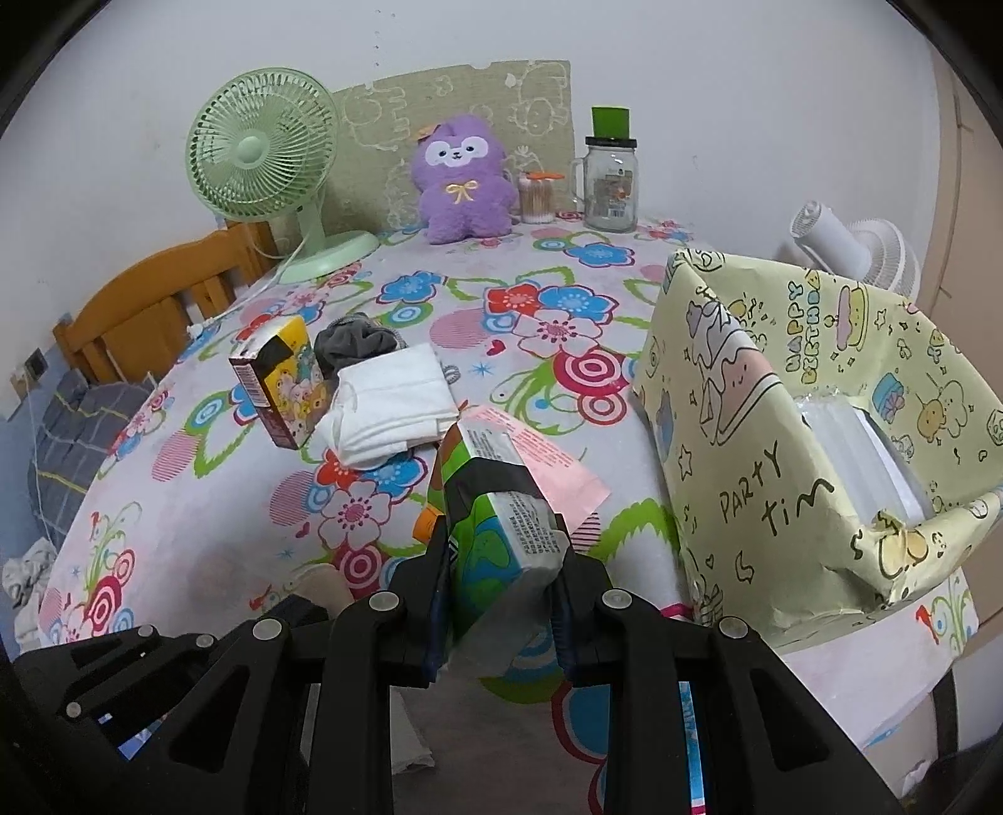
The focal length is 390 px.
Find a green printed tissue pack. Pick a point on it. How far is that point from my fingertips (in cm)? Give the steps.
Where the fingertips would meet: pixel (502, 536), depth ≈ 12.9 cm
Green printed tissue pack: pixel (506, 541), depth ≈ 8.6 cm
Forward = object depth - fingertip depth = 8.6 - 12.9 = -4.3 cm
Right of the fingertips ≈ 0.1 cm
Down from the fingertips ≈ -1.1 cm
Total distance = √(forward² + right² + down²) = √((-4.3)² + 0.1² + (-1.1)²) = 4.4 cm
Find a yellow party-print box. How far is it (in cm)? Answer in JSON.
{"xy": [276, 366], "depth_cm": 19.7}
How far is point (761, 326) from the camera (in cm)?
16.5
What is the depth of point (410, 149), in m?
0.505
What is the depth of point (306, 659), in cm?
6.3
